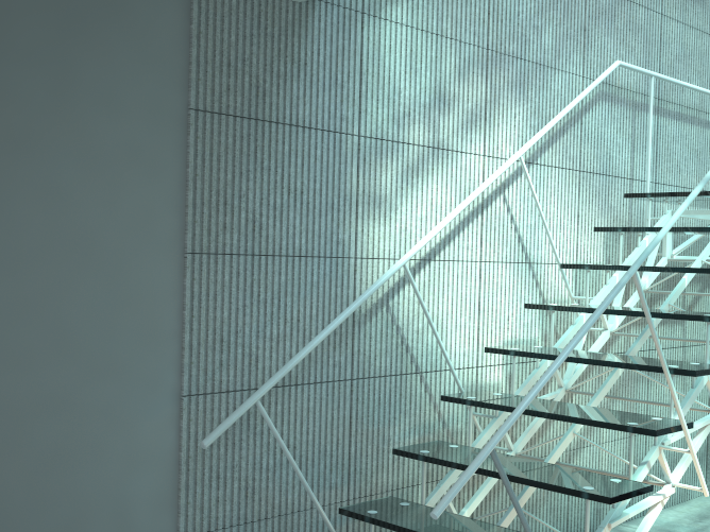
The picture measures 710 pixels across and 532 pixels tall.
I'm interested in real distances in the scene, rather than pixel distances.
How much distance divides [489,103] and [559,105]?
1.50 ft

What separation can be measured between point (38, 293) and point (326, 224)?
963 mm

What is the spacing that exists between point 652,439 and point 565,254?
1184 millimetres

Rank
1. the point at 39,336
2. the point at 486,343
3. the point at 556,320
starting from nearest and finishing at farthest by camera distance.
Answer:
the point at 39,336 < the point at 486,343 < the point at 556,320

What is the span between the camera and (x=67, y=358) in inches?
96.7

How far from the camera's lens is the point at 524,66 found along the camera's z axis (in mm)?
3728

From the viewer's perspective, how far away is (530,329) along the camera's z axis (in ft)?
12.5

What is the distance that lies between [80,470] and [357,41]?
5.19 ft

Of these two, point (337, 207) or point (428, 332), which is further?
point (428, 332)

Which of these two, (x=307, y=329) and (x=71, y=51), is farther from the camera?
(x=307, y=329)

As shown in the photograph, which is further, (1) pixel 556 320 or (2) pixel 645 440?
(2) pixel 645 440

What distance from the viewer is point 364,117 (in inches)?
123

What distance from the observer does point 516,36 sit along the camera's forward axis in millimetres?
3677

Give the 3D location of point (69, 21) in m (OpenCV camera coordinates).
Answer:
(-0.72, -0.62, 2.44)

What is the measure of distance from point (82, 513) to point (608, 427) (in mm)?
1508

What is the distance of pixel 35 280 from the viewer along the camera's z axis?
239 centimetres

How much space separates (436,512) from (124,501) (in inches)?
39.4

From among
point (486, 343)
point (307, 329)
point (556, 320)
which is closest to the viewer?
point (307, 329)

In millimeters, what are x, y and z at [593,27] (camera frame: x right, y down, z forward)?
(1036, -1038, 4052)

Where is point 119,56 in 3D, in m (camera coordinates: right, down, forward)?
(-0.62, -0.55, 2.53)

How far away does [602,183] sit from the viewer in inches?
163

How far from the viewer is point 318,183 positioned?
3.00 meters

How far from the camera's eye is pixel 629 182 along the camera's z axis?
431cm
